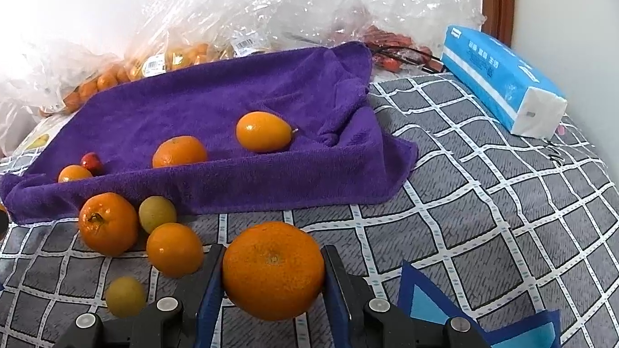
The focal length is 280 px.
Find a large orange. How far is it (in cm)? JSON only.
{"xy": [274, 270], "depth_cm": 9.3}
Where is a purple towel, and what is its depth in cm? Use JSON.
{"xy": [339, 158], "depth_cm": 15.8}
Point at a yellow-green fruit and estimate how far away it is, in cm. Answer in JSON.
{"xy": [123, 294], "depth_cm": 12.5}
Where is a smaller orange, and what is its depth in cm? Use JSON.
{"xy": [174, 249], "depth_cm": 13.9}
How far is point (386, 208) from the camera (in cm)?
16.5
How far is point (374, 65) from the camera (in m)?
0.331
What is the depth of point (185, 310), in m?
0.073
